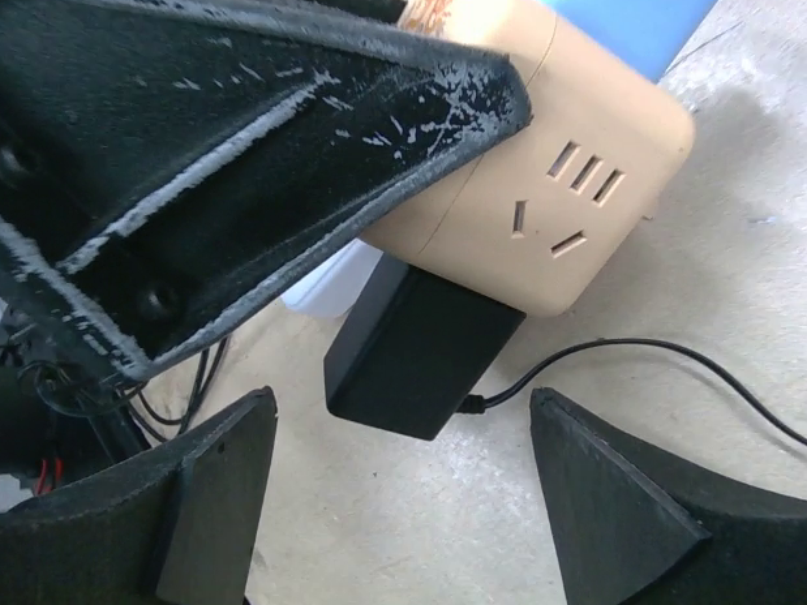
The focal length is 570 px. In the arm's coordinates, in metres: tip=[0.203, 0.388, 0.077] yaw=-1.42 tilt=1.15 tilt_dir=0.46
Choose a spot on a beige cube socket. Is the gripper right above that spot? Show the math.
Beige cube socket: pixel (516, 227)
Going straight down, the gripper lands at: (403, 401)
Error right in the image ~ 0.042 m
Error up in the image ~ 0.032 m
Image right, in the arm's axes = (cos(yaw), sin(yaw)) = (cos(-1.42), sin(-1.42)) = (0.150, -0.989)
Image up, in the arm's axes = (-sin(yaw), cos(yaw)) = (0.989, 0.150)
Move = error right * image right + error up * image up = 0.042 * (0.150, -0.989) + 0.032 * (0.989, 0.150) = (0.038, -0.037) m
Goal = tip + move = (0.203, 0.388) + (0.038, -0.037) = (0.241, 0.351) m
Distance to move = sqrt(0.038**2 + (-0.037)**2) = 0.053 m
Lined up (within 0.02 m)? 0.053 >= 0.02, so no
